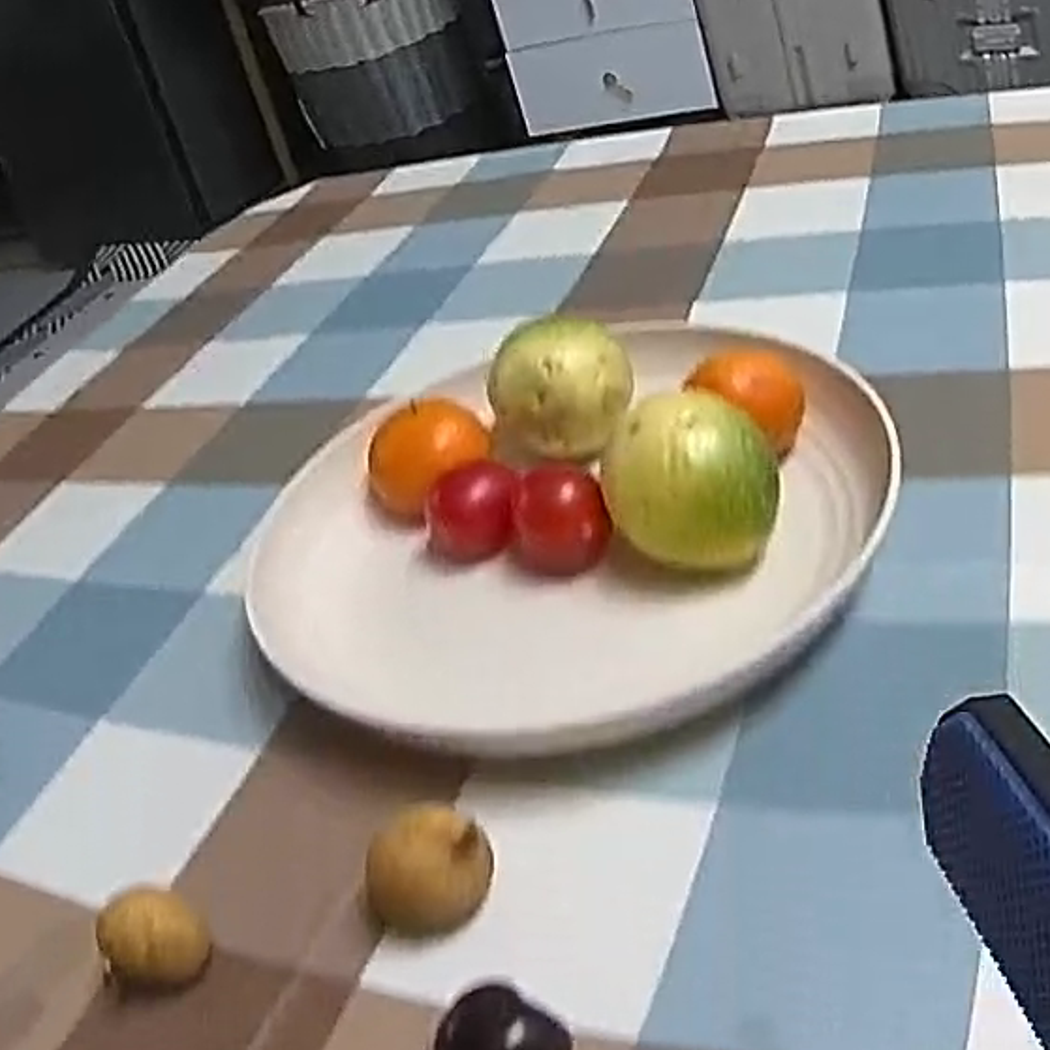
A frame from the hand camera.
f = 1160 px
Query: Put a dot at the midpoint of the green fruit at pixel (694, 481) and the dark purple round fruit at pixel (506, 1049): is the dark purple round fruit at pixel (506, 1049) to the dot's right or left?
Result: Left.
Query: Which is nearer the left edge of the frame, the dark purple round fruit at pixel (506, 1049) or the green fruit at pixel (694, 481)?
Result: The dark purple round fruit.
